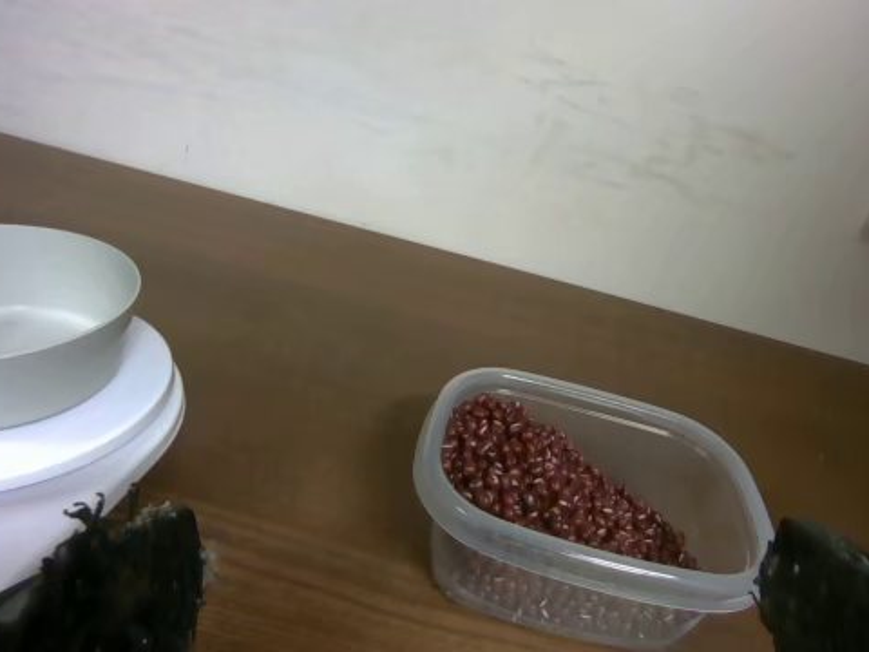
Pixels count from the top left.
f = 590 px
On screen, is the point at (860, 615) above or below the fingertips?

below

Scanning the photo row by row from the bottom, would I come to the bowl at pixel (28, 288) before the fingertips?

no

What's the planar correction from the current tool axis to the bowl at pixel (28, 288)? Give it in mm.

left: 246 mm, down: 39 mm

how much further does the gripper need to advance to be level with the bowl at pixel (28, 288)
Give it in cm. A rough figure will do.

about 21 cm

